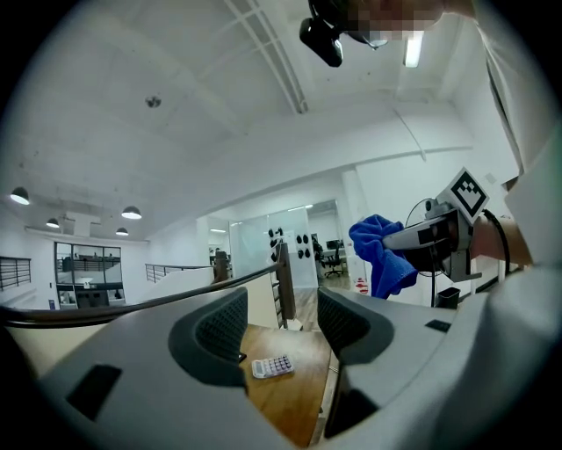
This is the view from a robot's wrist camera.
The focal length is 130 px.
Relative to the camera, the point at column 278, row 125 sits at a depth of 206.2 centimeters.
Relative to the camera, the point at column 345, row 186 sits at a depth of 293.6 centimeters.
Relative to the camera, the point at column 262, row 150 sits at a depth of 211.6 centimeters.
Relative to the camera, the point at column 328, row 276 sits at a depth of 407.5 centimeters.
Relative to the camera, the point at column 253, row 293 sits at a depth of 99.4 centimeters.
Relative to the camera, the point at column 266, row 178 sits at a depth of 202.5 centimeters.
